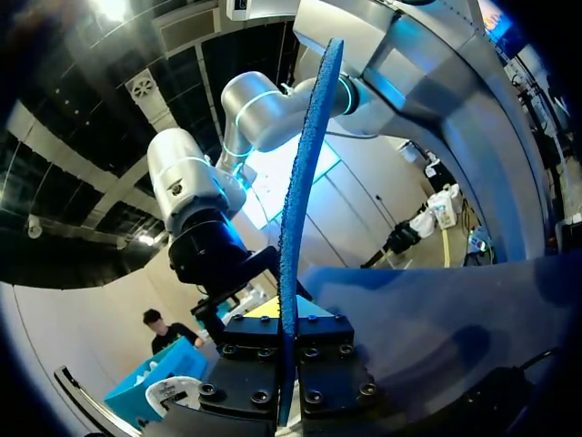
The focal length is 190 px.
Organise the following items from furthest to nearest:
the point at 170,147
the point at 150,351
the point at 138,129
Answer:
the point at 138,129
the point at 150,351
the point at 170,147

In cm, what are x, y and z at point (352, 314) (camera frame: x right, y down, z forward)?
(13.0, 18.9, 35.1)

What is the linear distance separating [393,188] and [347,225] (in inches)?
34.02

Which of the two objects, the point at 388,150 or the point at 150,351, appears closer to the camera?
the point at 150,351

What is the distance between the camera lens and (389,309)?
28.0 centimetres

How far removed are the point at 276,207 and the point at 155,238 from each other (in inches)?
216.48

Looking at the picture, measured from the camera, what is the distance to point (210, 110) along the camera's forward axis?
11.930ft

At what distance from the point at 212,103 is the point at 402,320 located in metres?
4.696

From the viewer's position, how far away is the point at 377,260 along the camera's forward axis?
7.262 ft

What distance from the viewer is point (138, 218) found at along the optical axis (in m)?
4.597

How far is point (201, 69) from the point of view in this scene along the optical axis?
8.163 ft

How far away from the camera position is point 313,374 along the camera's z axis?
2.00 inches

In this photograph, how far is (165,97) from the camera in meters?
2.533

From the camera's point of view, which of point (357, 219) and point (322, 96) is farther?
point (357, 219)

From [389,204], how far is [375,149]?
30.47 inches

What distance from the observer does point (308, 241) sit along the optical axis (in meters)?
2.182

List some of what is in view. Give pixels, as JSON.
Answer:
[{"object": "insole", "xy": [300, 227]}]

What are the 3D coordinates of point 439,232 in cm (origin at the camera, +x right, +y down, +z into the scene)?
(159.9, 10.2, 158.9)
